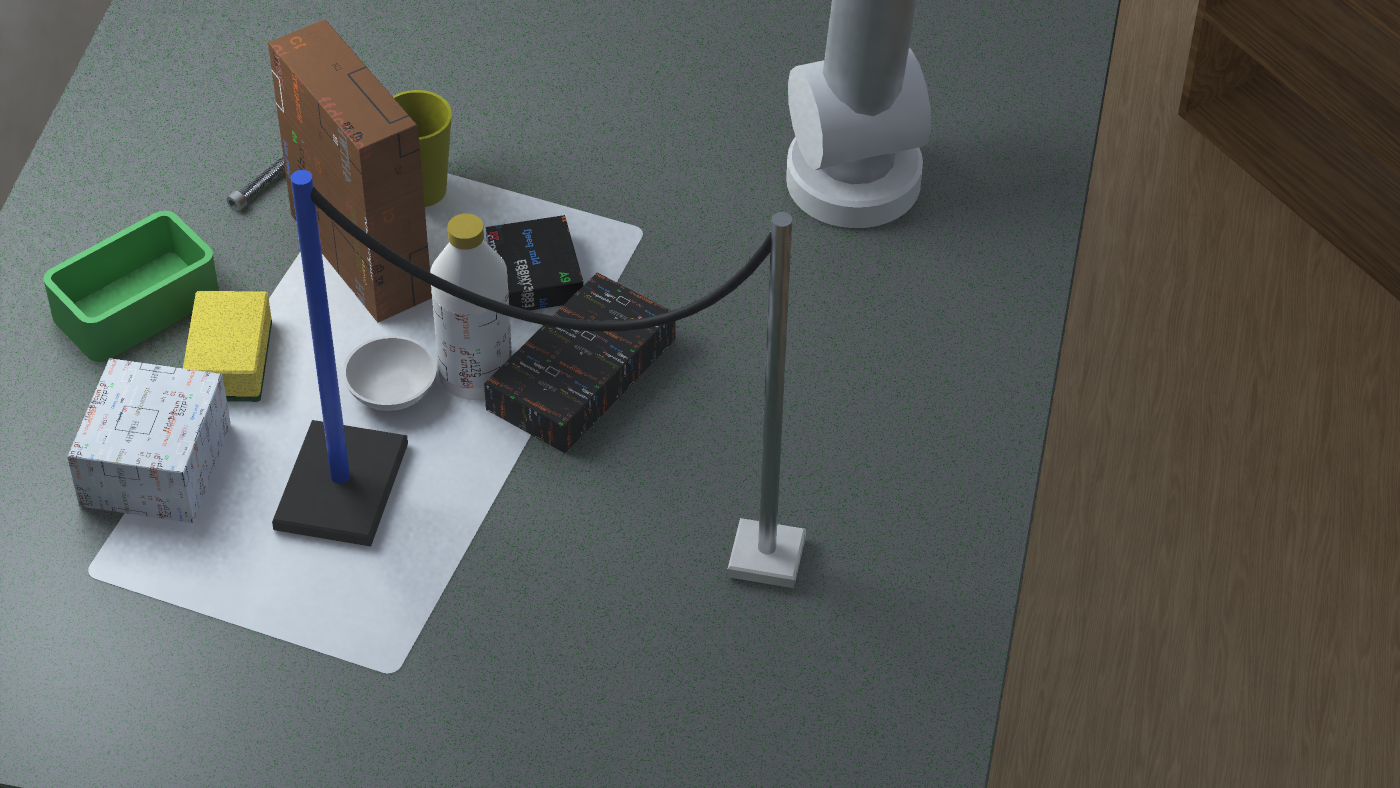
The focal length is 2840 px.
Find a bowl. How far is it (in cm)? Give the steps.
Location: (389, 372)
Opposite edges: (360, 401), (419, 342)
Size in pixels = √((419 - 360)² + (401 - 342)²) = 83 px
Real size ≈ 7.3 cm
Distance from the camera = focal length × real size / size in pixels = 2840 × 7.3 / 83 = 249.8 cm
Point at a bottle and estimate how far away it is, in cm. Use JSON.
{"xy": [465, 324], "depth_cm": 242.5}
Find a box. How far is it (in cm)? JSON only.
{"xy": [577, 365], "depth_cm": 247.6}
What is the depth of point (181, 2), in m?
2.848
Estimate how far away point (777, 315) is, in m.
2.150
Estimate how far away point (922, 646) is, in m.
2.324
